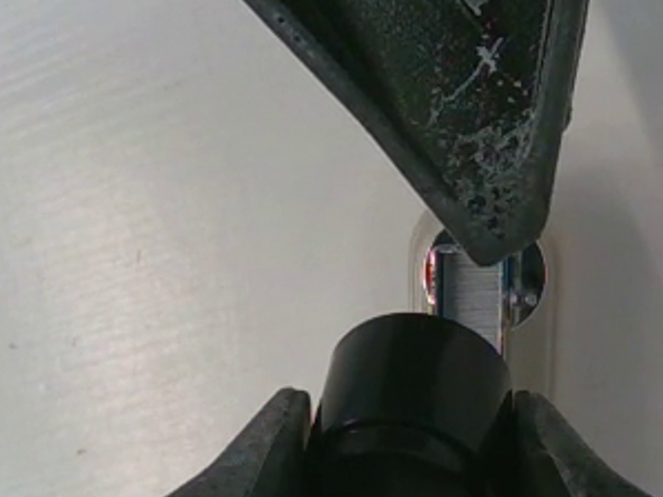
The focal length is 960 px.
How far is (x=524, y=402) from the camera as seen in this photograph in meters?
0.133

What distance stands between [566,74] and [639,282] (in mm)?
114

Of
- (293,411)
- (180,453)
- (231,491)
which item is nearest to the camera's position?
(231,491)

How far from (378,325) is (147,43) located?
0.171m

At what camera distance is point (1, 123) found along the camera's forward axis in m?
0.294

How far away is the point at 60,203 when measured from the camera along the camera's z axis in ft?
0.934

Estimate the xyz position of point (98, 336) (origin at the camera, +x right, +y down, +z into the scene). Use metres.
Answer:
(-0.065, 0.025, 0.276)

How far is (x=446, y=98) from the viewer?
5.36 inches

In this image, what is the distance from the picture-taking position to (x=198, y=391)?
264mm

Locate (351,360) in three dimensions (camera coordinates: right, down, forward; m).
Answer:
(0.003, 0.016, 0.132)

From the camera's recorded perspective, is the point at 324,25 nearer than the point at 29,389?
Yes

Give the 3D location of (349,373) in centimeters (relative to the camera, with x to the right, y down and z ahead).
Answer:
(0.3, 1.7, 13.0)

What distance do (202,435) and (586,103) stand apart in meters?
0.135

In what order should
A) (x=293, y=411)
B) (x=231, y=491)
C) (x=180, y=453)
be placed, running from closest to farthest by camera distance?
(x=231, y=491) < (x=293, y=411) < (x=180, y=453)

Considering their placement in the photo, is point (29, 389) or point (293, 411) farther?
point (29, 389)

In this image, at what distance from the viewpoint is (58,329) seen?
11.03 inches

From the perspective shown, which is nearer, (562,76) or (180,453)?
(562,76)

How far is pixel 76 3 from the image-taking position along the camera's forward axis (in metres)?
0.291

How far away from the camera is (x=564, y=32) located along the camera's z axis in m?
0.129

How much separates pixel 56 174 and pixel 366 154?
9.3 cm

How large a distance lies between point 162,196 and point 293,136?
0.136 feet

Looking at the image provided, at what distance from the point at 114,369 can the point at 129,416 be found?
1.4 centimetres

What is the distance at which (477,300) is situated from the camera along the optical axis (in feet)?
0.634
